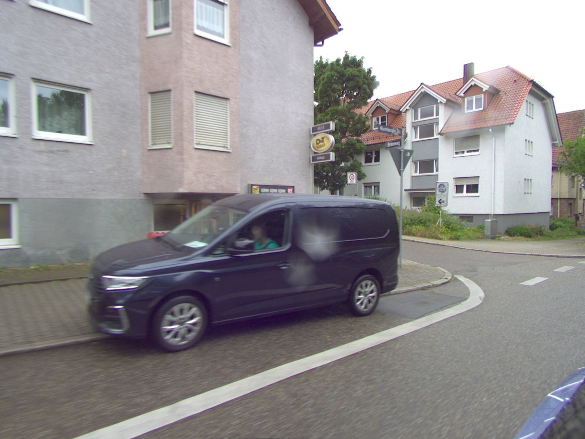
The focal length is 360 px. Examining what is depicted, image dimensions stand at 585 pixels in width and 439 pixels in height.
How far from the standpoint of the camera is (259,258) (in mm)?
4598

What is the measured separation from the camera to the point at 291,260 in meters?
4.84

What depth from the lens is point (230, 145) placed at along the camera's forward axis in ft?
32.2

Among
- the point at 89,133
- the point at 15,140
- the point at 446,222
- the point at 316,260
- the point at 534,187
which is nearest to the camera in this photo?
the point at 316,260

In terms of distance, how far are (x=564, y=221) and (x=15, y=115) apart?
38636mm

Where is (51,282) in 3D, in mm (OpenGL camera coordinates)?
(-4487, -1122, -6477)

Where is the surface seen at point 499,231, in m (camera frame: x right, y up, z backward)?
(13.16, -0.74, -24.08)

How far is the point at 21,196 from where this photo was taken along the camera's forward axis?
293 inches

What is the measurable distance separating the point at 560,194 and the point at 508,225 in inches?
680

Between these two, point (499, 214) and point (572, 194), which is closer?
point (499, 214)

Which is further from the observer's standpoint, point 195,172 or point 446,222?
point 446,222

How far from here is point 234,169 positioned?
993 centimetres

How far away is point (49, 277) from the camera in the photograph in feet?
23.9

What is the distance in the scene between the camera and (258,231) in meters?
5.18

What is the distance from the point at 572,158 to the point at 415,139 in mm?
9533

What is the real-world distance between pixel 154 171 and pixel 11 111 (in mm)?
3199

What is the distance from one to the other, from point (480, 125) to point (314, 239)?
23583 mm

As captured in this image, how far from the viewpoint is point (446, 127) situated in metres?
26.2

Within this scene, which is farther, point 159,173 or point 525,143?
point 525,143

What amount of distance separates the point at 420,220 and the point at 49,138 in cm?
1767

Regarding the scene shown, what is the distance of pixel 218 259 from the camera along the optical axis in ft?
14.0

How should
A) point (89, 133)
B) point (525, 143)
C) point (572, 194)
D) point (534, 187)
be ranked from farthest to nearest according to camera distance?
point (572, 194), point (534, 187), point (525, 143), point (89, 133)

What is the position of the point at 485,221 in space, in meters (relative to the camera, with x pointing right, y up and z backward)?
(12.73, -0.13, -24.98)
